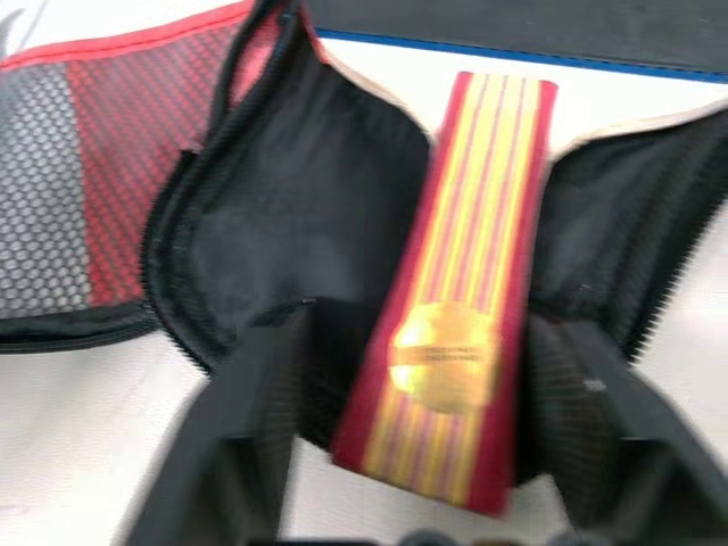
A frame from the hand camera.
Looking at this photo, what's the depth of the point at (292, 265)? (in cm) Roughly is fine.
I'd estimate 12 centimeters.
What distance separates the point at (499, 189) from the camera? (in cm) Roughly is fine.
I'd say 11 centimeters.
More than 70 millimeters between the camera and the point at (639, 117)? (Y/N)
Y
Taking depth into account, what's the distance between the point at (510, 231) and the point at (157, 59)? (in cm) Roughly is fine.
~15 centimeters
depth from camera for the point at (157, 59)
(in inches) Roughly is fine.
Estimated at 7 inches.
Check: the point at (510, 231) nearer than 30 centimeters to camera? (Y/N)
Y
